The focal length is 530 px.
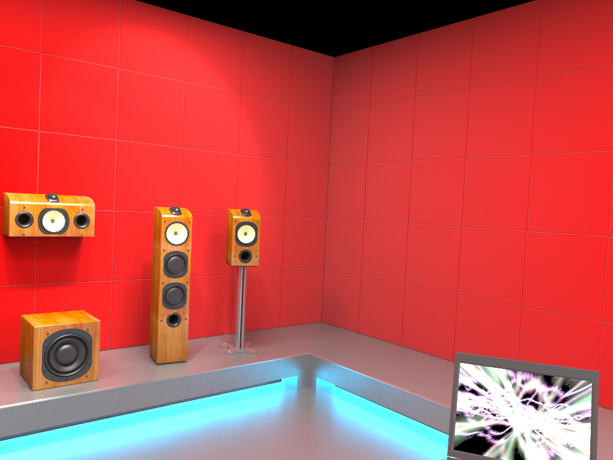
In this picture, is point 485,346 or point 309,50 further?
point 309,50

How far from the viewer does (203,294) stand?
4.26m

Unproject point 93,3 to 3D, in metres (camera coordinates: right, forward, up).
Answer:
(-1.44, 3.59, 1.53)

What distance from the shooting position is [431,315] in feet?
13.3

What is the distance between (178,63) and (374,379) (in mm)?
2687

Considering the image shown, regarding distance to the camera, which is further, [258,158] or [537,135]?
[258,158]

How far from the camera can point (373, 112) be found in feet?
15.0

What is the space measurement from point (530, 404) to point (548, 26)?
2.86m

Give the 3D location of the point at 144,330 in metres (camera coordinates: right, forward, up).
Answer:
(-1.21, 3.97, -0.75)

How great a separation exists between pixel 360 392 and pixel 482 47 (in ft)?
8.33

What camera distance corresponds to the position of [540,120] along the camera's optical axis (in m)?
3.41

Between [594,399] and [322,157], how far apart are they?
12.7 ft

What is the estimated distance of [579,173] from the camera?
3.22 m

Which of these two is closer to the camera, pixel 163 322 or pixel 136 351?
pixel 163 322

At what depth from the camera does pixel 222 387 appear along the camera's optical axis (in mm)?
3504

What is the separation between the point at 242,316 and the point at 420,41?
2.54m

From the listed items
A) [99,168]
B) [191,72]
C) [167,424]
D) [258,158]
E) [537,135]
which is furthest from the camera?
[258,158]

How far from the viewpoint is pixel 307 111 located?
189 inches

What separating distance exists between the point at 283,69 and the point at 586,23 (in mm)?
2364

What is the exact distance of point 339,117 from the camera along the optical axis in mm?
4901

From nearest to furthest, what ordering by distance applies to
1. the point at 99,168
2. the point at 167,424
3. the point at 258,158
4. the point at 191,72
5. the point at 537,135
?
the point at 167,424
the point at 537,135
the point at 99,168
the point at 191,72
the point at 258,158

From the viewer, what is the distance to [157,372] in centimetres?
337

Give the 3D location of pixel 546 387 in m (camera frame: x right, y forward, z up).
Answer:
(0.59, 1.32, -0.39)
